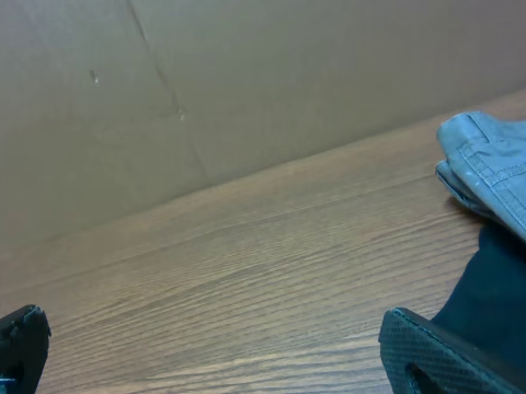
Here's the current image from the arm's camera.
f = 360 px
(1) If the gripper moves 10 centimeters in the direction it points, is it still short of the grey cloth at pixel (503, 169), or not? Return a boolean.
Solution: True
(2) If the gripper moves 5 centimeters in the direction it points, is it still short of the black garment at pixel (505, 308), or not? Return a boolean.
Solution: True
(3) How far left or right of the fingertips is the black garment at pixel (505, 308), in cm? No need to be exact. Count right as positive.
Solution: 21
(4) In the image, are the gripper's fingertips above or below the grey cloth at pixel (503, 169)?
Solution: Below
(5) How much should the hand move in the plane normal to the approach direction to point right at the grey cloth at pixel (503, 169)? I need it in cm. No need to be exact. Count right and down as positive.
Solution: [24, 3]
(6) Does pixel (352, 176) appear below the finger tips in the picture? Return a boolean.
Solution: False
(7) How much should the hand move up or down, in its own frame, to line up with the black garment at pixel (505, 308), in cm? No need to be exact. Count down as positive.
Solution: 11
